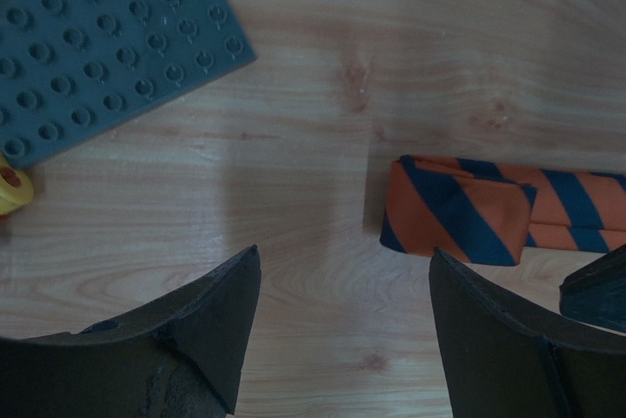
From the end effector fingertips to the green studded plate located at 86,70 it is 6.0 inches.
